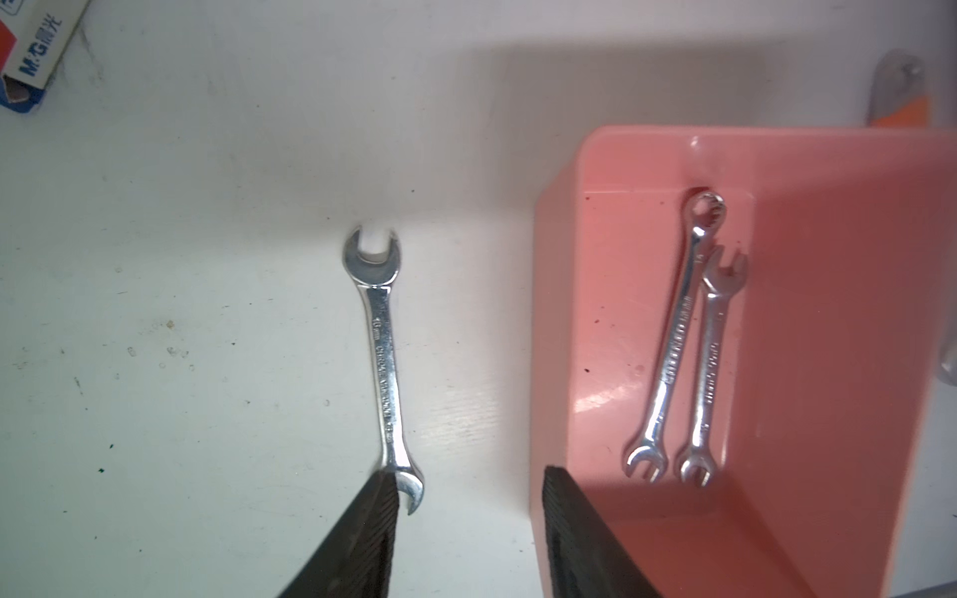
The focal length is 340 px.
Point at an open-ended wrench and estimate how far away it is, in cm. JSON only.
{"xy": [712, 373], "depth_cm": 21.8}
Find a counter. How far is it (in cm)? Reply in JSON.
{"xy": [181, 311], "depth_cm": 19.4}
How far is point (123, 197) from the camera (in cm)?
18.4
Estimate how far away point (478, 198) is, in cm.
19.6
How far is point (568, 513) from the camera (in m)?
0.075
